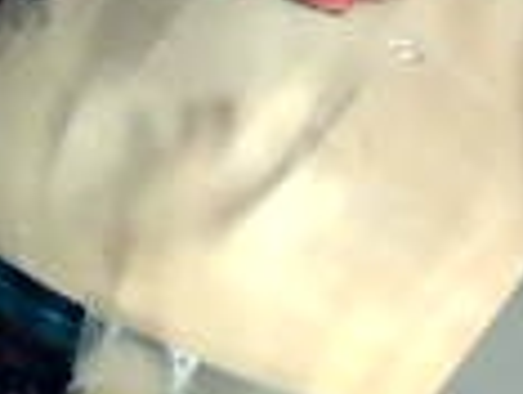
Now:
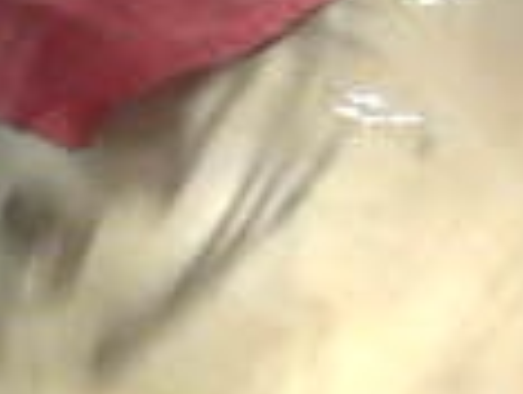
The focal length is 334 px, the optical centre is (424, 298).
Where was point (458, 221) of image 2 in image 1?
[447, 101]
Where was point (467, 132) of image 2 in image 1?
[448, 51]
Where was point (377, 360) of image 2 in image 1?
[402, 186]
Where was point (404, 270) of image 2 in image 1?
[417, 127]
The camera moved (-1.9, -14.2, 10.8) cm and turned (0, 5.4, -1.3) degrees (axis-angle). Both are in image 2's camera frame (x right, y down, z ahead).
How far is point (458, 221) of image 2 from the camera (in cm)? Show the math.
Same point in image 1: (447, 101)
Lens distortion: too large to triangulate
Depth ~ 17.8 cm
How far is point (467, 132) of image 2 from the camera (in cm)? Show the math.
Same point in image 1: (448, 51)
Lens distortion: too large to triangulate
Depth ~ 15.7 cm
